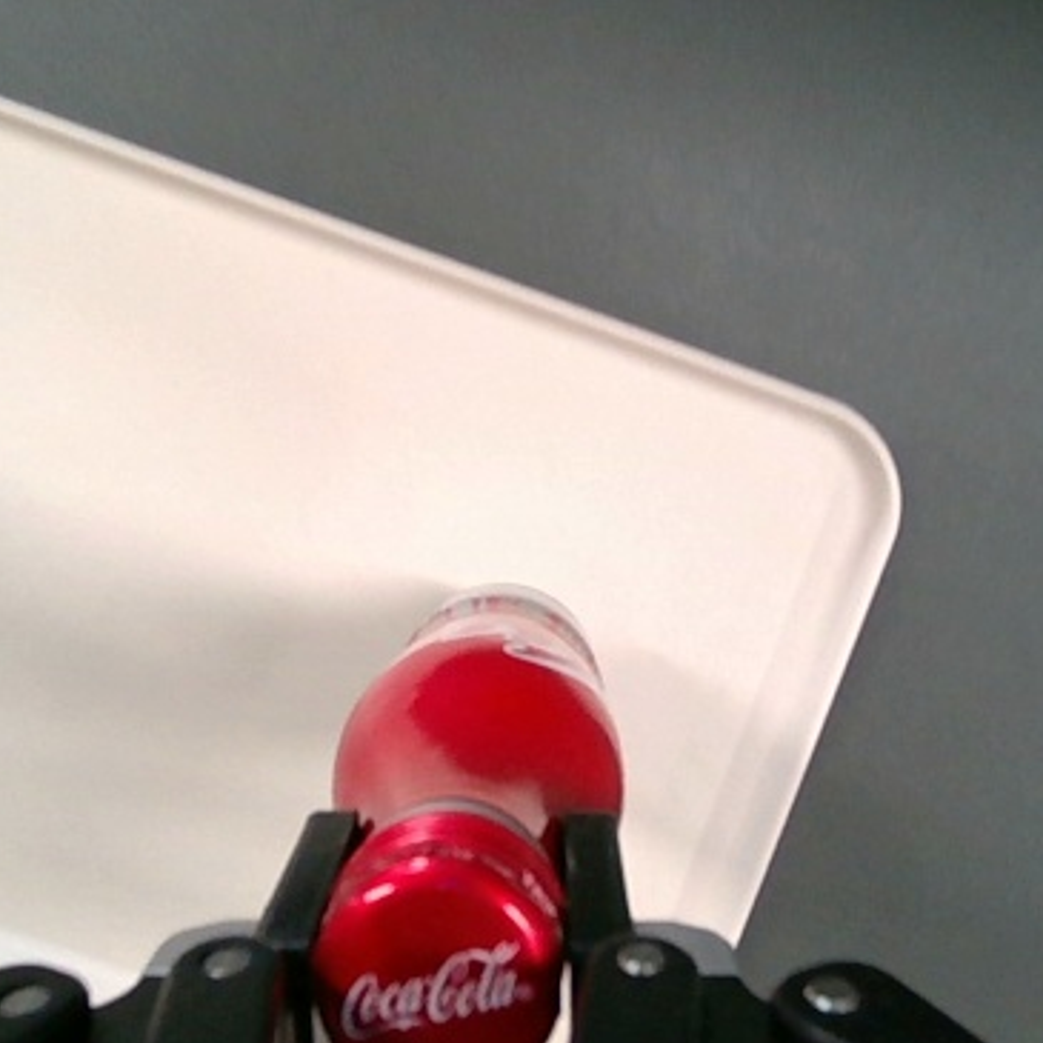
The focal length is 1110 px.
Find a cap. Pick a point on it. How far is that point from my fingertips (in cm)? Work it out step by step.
Where the fingertips would meet: at (446, 874), depth ~ 15.5 cm
Cap: at (435, 952), depth ~ 11.4 cm
Forward = object depth - fingertip depth = 11.4 - 15.5 = -4.1 cm
Right of the fingertips ~ 0.1 cm
Down from the fingertips ~ -0.6 cm
Distance = sqrt(forward**2 + right**2 + down**2) = sqrt((-4.1)**2 + 0.1**2 + (-0.6)**2) = 4.1 cm
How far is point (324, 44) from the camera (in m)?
0.335
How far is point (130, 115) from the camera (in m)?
0.334
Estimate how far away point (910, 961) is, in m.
0.361
